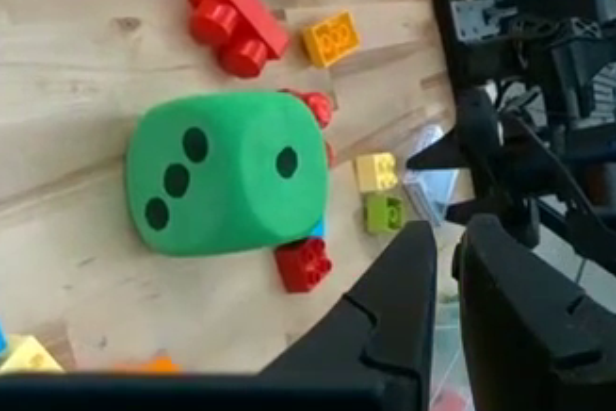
### With a dark bar growing down from the image's top, would the green die at (225, 151) stay uncovered longer than the red block at (234, 25)?
a. no
b. yes
b

### In top-left-origin pixel coordinates, is the y of the green die at (225, 151) minus the y of the red block at (234, 25) positive or negative?
a. positive
b. negative
a

